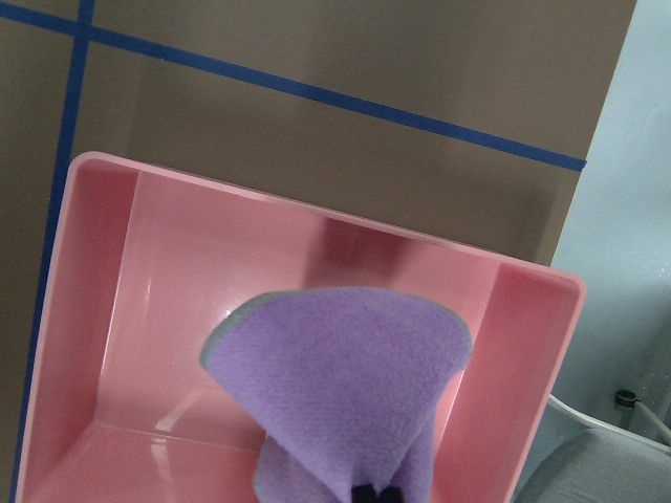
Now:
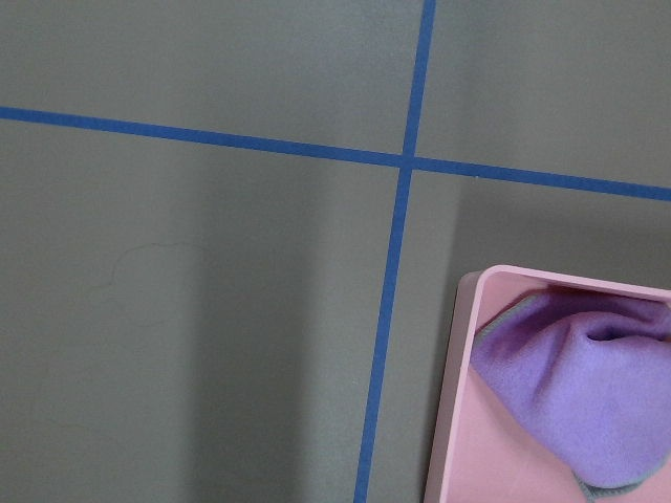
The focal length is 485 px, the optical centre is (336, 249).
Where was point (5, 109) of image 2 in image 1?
out of view
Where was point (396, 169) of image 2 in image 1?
[70, 37]
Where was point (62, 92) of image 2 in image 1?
out of view
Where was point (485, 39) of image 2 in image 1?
out of view
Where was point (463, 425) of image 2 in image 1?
[137, 316]
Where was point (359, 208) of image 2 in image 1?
[26, 77]
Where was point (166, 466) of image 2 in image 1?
out of view
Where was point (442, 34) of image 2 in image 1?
out of view
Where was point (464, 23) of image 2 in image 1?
out of view
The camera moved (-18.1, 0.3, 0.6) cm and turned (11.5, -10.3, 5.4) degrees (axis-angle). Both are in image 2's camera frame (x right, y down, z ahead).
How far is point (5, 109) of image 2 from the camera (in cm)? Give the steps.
In image 1: out of view, so can't triangulate
Depth ≈ 40.7 cm
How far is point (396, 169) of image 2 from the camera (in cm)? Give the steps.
In image 1: (70, 37)
Lens distortion: small
With the camera's turn undone = (70, 37) rotated by (-11.5, 10.3, -5.4) degrees = (174, 175)
Shift in x = 174 − 396 = -222 px
Pixels from centre = 174 − 336 = -162 px
Depth = (focal length × move right − pixels from centre × move ahead) / shift = (485 × (-18.1) − (-162) × 0.6) / (-222) = (-8778.5 − (-97.2)) / (-222) = -8681.3 / (-222) = 39.1 cm
